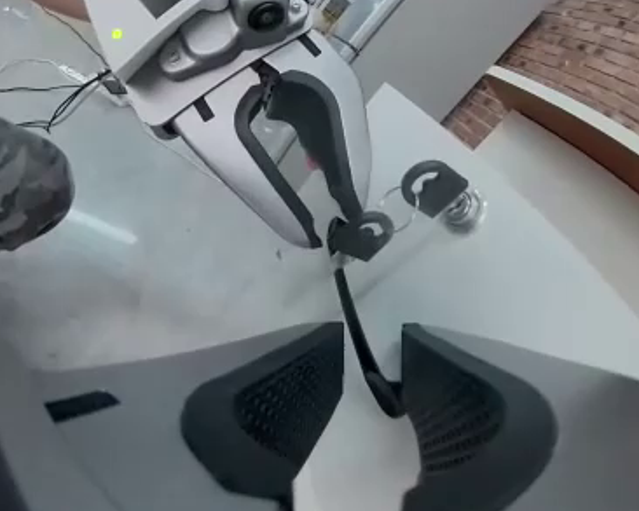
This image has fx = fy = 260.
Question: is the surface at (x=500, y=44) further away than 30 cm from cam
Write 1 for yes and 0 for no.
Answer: 1

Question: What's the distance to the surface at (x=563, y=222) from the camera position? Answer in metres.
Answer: 0.171 m

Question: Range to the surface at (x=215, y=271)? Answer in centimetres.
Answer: 77.9 cm

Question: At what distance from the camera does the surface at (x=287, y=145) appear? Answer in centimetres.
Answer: 102.8 cm

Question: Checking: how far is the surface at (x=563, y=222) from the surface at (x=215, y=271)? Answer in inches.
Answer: 31.3 in

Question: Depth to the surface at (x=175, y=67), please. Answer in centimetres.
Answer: 9.7 cm

